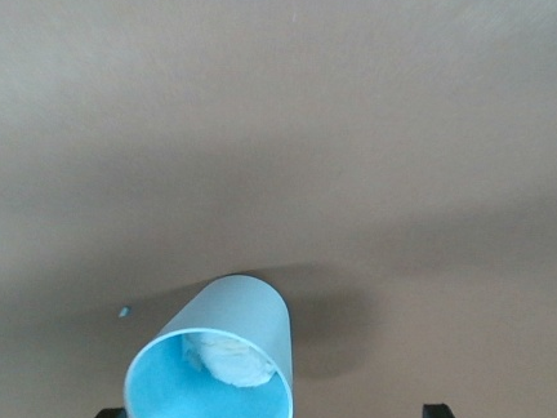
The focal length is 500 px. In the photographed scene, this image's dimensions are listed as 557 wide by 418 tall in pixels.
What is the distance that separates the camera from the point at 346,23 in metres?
0.247

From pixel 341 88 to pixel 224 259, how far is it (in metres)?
0.116

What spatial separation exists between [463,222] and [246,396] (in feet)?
0.498

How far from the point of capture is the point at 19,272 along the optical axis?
312 millimetres

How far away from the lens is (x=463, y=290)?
0.278 metres

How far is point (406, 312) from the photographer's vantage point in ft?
0.941

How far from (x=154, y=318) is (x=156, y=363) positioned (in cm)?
6.1

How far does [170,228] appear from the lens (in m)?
0.291

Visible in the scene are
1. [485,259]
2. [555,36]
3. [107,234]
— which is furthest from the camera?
[107,234]

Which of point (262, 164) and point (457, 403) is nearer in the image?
point (262, 164)

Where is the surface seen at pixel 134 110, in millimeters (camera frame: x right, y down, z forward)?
(-76, -52, 274)

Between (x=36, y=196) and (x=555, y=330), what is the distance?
311 millimetres

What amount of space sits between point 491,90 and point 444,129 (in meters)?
0.030

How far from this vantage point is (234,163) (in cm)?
27.5

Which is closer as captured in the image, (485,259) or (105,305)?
(485,259)

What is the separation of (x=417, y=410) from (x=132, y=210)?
8.38 inches

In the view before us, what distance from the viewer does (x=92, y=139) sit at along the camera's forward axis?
0.281 m

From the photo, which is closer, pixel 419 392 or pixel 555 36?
pixel 555 36

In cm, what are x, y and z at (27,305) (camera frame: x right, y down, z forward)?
(-15.6, 6.0, 31.8)

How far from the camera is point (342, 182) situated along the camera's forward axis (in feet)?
0.886

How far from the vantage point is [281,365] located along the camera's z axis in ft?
0.705

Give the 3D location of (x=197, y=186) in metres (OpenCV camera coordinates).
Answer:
(-0.044, -0.012, 0.281)

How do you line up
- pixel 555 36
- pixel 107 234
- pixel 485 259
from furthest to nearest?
pixel 107 234 > pixel 485 259 > pixel 555 36
